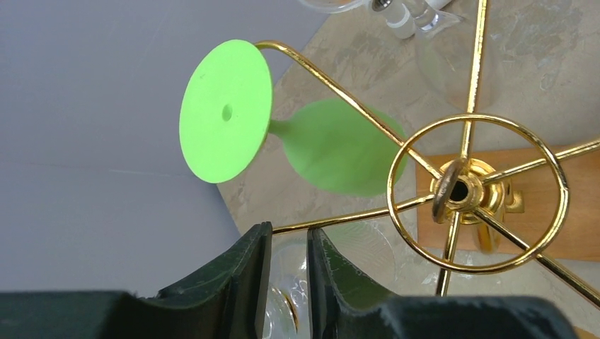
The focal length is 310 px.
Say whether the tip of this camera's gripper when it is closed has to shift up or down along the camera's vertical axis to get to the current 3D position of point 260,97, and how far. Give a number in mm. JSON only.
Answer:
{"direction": "up", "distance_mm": 59}

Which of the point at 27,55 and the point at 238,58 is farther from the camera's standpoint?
the point at 27,55

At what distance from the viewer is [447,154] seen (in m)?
0.405

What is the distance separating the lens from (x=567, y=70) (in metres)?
0.338

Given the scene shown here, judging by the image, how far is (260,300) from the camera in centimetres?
11.0

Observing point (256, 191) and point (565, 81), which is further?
point (256, 191)

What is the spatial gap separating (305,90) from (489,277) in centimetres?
40.4

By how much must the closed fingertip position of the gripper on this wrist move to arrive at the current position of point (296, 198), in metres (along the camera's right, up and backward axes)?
(-0.005, -0.025, -0.404)

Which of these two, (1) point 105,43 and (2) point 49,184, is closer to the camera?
(1) point 105,43

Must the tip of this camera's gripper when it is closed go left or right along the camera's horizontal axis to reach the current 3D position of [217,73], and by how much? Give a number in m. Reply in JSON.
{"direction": "left", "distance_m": 0.038}

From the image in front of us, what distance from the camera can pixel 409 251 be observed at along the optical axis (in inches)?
16.81

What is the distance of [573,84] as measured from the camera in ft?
1.096

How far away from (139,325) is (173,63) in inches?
20.03

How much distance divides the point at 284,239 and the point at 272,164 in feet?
0.470

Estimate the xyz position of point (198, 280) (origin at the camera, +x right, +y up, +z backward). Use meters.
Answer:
(-0.026, -0.027, -0.074)

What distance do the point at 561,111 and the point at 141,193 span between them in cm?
65.1

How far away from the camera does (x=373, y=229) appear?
1.517 feet

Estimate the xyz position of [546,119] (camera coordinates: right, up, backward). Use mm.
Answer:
(279, 58, -346)

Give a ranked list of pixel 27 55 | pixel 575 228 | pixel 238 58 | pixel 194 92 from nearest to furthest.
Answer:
pixel 238 58 < pixel 194 92 < pixel 575 228 < pixel 27 55

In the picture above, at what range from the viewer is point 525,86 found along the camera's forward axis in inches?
14.16

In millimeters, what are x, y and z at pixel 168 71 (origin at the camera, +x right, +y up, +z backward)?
(-213, 156, -478)

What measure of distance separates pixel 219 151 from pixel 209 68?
46 millimetres

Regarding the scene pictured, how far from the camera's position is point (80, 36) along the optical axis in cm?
38.3

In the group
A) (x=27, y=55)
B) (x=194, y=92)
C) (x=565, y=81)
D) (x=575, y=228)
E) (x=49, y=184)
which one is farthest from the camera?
(x=49, y=184)

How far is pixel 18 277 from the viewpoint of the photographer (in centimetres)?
37.4

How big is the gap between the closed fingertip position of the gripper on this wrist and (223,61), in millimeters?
88

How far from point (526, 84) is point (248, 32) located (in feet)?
1.308
